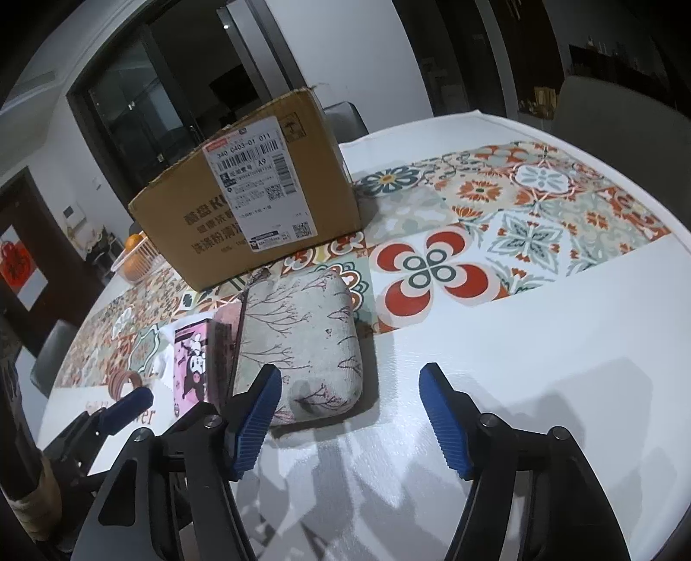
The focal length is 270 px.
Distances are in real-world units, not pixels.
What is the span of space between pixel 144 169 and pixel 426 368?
2.150m

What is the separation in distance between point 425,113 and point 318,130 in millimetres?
1349

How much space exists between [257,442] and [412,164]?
0.387 metres

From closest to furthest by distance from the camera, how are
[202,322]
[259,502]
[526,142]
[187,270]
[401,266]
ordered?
[259,502] → [202,322] → [401,266] → [187,270] → [526,142]

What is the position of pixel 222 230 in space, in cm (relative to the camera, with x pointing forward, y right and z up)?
(24.7, -13.1, 6.9)

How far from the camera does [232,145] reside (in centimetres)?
18.7

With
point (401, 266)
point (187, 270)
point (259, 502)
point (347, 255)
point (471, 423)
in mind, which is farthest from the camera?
point (187, 270)

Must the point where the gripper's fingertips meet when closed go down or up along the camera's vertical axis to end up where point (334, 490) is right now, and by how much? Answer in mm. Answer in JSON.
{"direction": "down", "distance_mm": 64}

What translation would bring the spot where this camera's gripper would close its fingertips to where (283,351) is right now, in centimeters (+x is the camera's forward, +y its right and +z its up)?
(2.0, -3.9, 0.5)

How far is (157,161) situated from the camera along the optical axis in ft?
4.267

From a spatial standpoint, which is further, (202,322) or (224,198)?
(224,198)

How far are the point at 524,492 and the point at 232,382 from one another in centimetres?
16.5

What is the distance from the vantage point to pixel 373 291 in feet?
0.659

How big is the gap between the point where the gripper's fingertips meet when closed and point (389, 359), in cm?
3.6

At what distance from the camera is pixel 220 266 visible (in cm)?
28.0

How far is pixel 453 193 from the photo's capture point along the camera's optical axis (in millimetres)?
259

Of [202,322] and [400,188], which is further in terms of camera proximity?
[400,188]

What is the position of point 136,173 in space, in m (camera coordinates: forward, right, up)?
(1.324, -1.561, 0.912)

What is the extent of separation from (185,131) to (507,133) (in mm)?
1741

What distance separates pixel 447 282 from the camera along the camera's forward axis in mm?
181

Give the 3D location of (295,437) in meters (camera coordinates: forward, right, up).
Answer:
(0.141, -0.032, -0.083)

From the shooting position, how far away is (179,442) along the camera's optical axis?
0.068 meters

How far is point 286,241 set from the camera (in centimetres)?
26.4

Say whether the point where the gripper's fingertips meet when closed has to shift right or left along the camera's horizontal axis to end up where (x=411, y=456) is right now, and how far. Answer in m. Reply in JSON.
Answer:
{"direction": "right", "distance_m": 0.030}

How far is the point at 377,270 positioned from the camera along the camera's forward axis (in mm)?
215

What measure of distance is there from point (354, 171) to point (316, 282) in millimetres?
312

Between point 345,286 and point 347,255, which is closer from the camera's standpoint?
point 345,286
